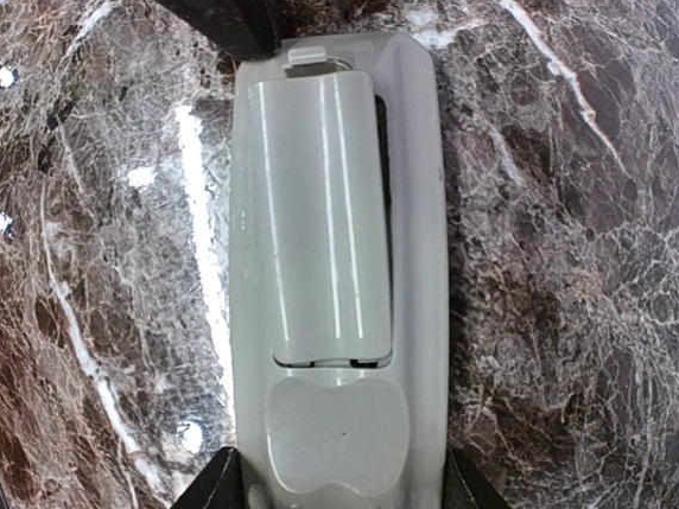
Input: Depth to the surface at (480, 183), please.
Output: about 10.1 cm
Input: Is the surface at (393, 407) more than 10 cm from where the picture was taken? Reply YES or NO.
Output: NO
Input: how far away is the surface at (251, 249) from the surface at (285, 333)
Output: about 2.0 cm
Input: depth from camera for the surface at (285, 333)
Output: about 7.7 cm
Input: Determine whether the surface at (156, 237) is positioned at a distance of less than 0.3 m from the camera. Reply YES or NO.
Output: YES
